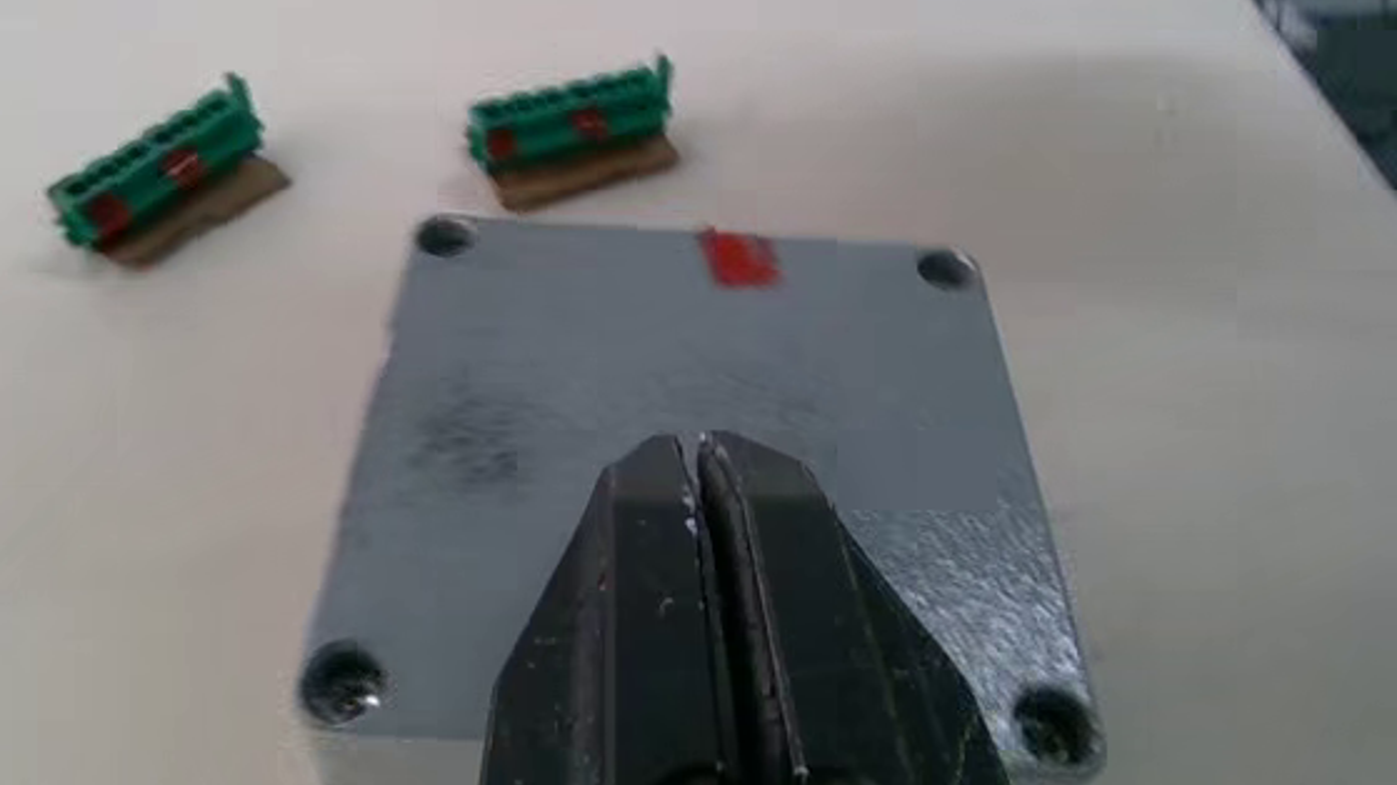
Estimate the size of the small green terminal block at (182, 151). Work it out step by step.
Real span ≈ 4.6 cm
Endpoints: (63, 226), (252, 109)
Apparent span = √((252 - 63)² + (226 - 109)²) = 222 px
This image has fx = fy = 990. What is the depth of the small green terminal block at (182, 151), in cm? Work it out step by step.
Depth = focal length · real span / apparent span = 990 · 4.6 / 222 = 20.5 cm
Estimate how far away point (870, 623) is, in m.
0.069
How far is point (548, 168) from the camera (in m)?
0.216
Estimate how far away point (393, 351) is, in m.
0.118
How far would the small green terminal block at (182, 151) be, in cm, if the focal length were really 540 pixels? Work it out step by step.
Depth = focal length · real span / apparent span = 540 · 4.6 / 222 = 11.2 cm
